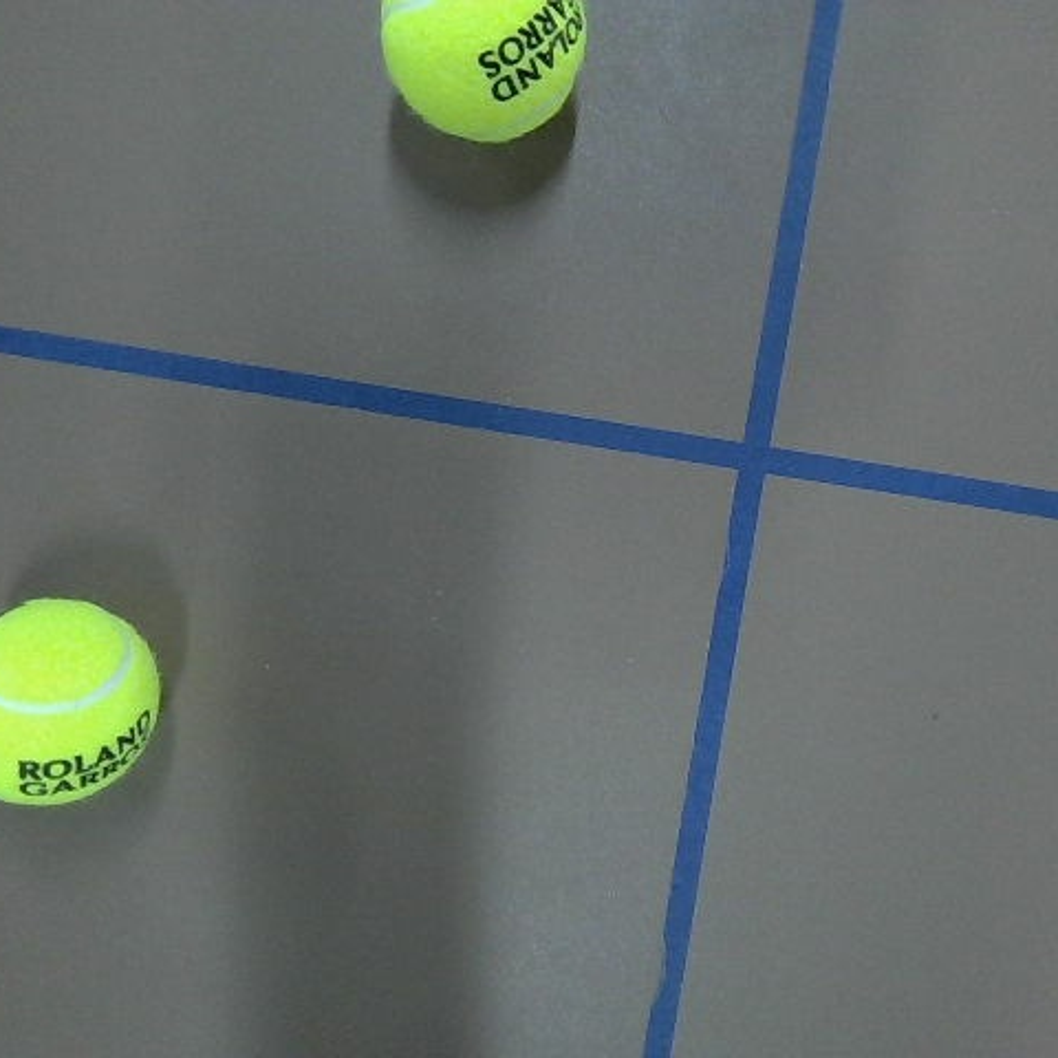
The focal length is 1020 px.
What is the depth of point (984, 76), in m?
0.378
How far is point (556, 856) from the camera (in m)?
0.381
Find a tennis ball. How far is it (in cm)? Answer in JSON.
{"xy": [47, 693], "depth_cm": 31.8}
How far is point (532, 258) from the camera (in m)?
0.378
